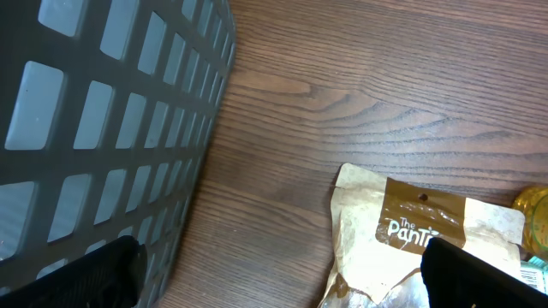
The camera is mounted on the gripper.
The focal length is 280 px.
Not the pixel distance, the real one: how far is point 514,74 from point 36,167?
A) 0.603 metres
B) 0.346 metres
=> B
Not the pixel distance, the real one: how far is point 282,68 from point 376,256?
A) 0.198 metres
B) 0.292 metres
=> A
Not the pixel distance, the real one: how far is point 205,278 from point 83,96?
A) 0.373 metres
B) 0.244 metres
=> B
